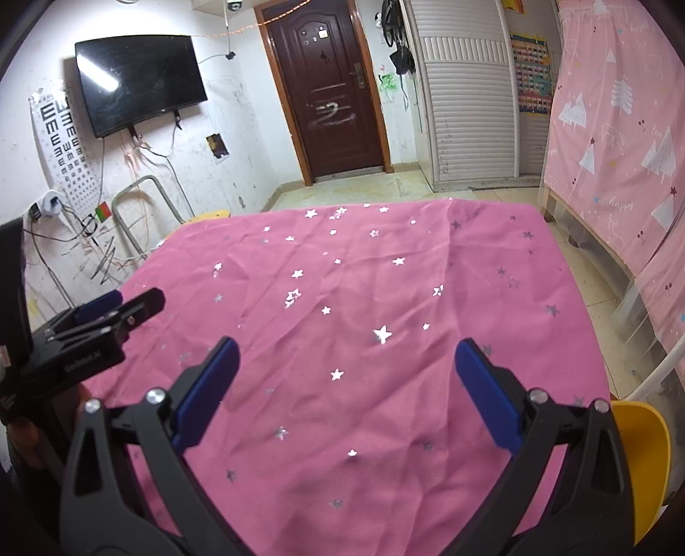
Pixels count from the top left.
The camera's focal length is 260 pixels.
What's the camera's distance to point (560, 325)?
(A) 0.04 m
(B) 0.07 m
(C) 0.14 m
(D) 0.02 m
C

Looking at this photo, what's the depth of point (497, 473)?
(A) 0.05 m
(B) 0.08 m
B

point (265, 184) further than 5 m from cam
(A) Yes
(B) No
B

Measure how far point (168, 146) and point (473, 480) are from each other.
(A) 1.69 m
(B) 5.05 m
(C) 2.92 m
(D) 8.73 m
A

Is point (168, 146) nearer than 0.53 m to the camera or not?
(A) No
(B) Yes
A

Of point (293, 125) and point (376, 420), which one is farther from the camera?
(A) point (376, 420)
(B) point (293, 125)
B

